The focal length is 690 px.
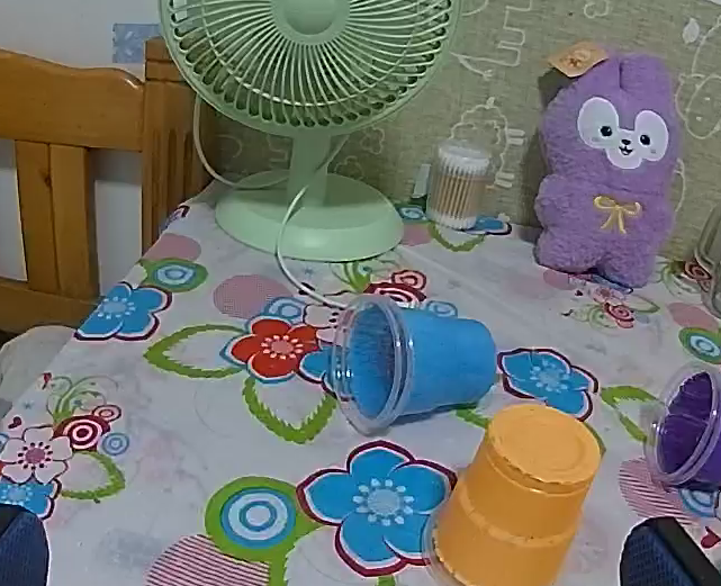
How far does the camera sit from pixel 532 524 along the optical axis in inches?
11.02

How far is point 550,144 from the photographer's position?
2.076 ft

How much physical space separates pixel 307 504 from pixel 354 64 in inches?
11.86

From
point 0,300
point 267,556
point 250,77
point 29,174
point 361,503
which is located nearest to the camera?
point 267,556

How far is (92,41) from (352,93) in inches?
14.32

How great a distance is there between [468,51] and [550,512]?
509 mm

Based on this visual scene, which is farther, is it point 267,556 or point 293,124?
point 293,124

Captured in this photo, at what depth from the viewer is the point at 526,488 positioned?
274 mm

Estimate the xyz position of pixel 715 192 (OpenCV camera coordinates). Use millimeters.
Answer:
(393, -112, 688)

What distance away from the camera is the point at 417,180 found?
710 millimetres

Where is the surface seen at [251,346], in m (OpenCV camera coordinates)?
(-0.074, 0.037, 0.463)

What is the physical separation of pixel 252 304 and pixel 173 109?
10.76 inches

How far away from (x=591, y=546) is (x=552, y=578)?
52mm

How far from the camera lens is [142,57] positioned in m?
0.684

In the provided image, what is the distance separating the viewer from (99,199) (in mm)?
759

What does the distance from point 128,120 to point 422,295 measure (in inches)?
14.36

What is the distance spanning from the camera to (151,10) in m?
0.660

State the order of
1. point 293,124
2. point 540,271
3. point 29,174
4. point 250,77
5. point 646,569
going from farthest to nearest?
point 29,174 > point 540,271 > point 293,124 > point 250,77 > point 646,569

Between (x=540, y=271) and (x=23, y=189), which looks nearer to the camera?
(x=540, y=271)

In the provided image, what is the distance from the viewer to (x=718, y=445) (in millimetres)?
352

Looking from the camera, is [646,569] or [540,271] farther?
[540,271]

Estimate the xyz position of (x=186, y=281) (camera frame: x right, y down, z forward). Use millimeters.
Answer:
(-135, -9, 524)

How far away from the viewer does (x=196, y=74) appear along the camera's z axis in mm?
492
